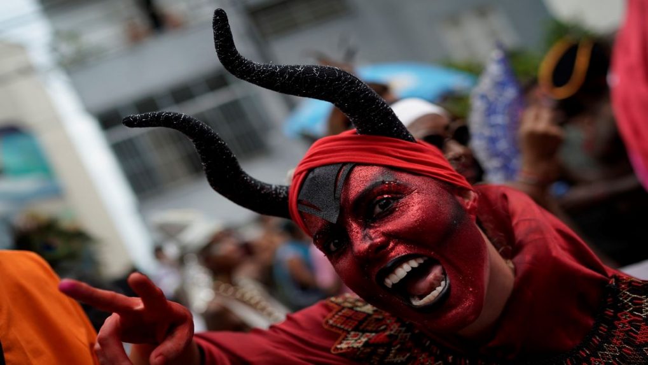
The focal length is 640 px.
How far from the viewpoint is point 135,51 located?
14.3 m

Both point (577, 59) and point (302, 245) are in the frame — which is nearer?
point (577, 59)

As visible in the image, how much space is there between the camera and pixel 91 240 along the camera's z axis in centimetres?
387

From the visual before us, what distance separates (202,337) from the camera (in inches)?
88.7

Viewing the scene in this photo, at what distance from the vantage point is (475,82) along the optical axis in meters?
7.00

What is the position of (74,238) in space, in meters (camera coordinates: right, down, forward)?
(-1.43, 0.32, 3.64)

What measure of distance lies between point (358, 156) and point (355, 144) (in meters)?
0.05

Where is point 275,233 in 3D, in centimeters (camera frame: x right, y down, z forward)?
(-60, 62, 780)

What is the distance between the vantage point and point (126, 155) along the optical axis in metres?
14.4

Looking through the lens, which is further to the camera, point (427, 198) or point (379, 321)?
point (379, 321)

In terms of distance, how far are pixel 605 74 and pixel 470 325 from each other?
334 centimetres

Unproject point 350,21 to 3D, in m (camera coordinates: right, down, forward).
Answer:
(0.57, -3.52, 13.91)

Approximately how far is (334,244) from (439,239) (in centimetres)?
33

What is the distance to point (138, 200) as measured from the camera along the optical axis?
14.6 metres

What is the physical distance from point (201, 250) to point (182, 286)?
117cm

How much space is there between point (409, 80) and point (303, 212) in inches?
158

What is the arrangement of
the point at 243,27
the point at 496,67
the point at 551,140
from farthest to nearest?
the point at 243,27, the point at 496,67, the point at 551,140

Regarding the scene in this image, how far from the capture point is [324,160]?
197 cm

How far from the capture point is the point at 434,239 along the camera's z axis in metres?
1.85

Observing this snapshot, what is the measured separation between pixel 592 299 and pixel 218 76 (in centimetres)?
1271

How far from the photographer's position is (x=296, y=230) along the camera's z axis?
23.5ft

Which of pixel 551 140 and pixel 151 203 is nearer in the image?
pixel 551 140

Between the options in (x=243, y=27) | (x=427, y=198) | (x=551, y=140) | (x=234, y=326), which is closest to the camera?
(x=427, y=198)
